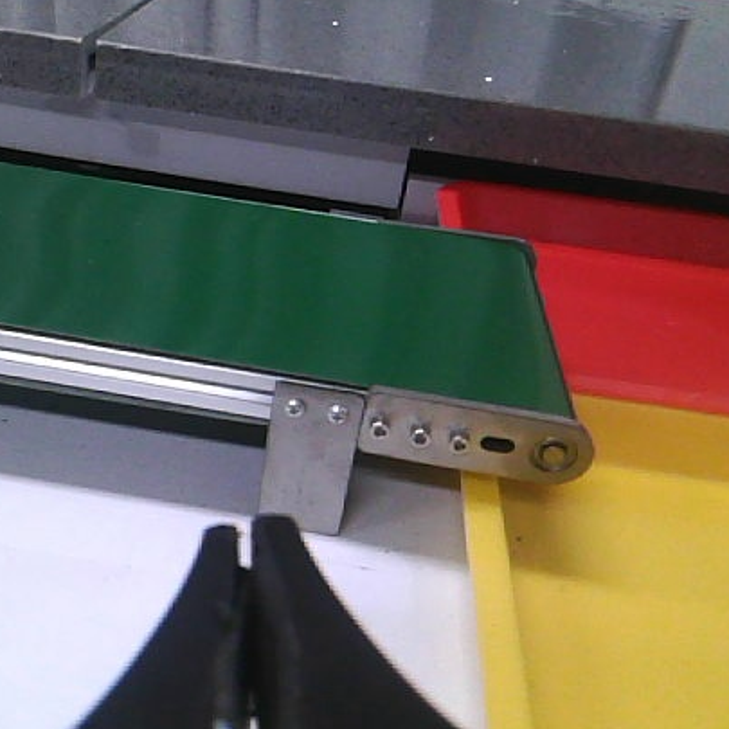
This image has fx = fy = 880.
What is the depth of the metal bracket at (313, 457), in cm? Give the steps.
True size ≈ 3.3 cm
Endpoints: (267, 449), (352, 465)
Size in the image = √((352 − 267)² + (465 − 449)²) = 86 px
Distance = focal length × true size ÷ size in the image = 880 × 3.3 ÷ 86 = 33.8 cm
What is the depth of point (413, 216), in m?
0.630
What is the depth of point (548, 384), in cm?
33.1
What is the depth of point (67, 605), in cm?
31.2
